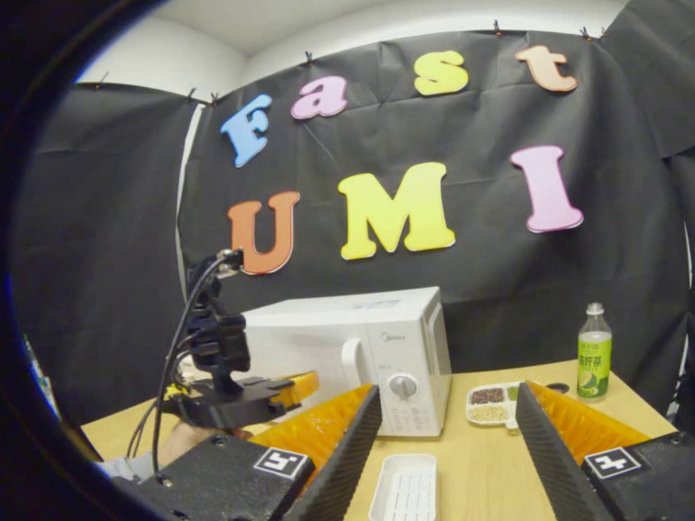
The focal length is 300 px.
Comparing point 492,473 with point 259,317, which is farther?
point 259,317

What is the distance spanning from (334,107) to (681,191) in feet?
3.981

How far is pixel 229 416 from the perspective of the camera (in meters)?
0.213

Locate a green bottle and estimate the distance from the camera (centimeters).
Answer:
(594, 365), 32.3 centimeters

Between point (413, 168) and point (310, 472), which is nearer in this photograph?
point (310, 472)

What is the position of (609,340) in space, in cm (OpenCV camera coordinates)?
(41.3, 15.3, 31.6)

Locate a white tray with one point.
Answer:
(406, 493)

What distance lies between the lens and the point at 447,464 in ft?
0.996

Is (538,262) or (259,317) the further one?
(538,262)

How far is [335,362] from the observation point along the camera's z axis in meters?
0.420

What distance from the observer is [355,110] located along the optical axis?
917 millimetres

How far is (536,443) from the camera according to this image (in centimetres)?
8.0

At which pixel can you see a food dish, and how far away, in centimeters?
(489, 402), 44.2 centimeters

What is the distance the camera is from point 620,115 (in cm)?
52.1

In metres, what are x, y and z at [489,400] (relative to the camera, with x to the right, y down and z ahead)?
(0.250, 0.307, 0.449)

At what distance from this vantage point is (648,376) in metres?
0.472

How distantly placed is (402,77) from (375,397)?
109.6 cm

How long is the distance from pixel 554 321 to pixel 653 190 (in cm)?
58.7

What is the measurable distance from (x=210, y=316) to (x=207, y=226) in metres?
0.993

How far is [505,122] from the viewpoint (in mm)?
705
